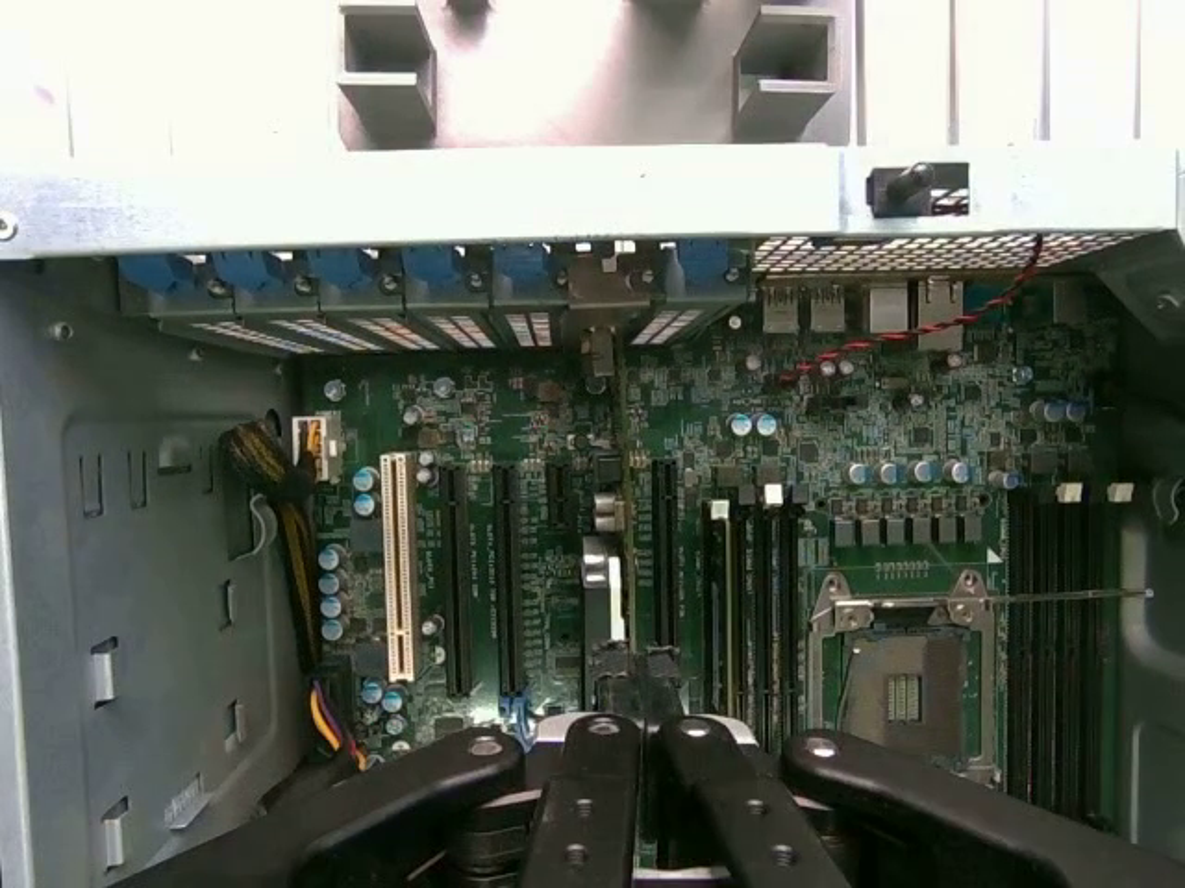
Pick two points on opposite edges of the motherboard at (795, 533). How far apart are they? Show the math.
Real size ≈ 32.0 cm
Edge pixels: (316, 505), (1112, 552)
Apparent size = √((1112 − 316)² + (552 − 505)²) = 797 px
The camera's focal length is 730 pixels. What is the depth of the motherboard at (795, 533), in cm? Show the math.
Distance from the camera = focal length × real size / apparent size = 730 × 32.0 / 797 = 29.3 cm
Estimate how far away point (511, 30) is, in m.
0.292
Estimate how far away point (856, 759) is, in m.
0.098
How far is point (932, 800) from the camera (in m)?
0.087
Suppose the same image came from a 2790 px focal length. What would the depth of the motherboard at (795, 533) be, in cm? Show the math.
Distance from the camera = focal length × real size / apparent size = 2790 × 32.0 / 797 = 112.0 cm
